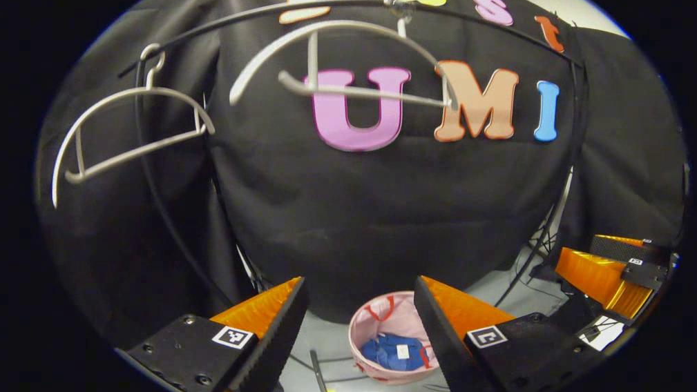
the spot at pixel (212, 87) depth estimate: 515 mm
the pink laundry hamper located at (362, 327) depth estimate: 624 mm
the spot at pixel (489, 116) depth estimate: 573 mm
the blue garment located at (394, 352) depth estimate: 616 mm
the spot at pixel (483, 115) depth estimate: 572 mm
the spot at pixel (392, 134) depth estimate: 631 mm
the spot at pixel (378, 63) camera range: 525 mm
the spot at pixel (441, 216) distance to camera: 729 mm
